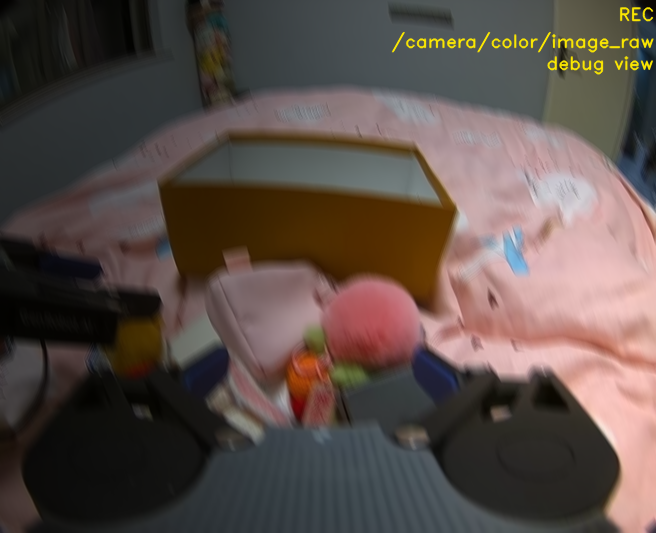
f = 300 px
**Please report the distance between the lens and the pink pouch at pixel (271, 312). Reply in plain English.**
248 mm or so.

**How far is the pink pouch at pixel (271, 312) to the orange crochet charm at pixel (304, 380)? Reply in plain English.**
Around 62 mm.

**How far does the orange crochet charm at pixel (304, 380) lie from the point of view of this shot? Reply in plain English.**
It's 221 mm away.

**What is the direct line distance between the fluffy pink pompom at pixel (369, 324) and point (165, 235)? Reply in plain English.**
approx 346 mm

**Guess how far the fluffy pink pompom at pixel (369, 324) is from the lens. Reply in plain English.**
Maybe 207 mm.

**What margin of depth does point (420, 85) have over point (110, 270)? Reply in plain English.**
By about 1436 mm.

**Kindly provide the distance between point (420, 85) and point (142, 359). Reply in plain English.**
Best guess: 2226 mm.

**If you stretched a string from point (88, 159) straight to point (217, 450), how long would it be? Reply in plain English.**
Around 1794 mm, point to point.

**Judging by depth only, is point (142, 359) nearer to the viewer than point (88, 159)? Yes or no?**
yes

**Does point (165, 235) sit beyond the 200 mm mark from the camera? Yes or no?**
yes

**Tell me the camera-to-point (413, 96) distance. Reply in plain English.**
Point (413, 96) sits about 1084 mm away.

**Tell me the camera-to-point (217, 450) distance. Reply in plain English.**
Looks like 52 mm.

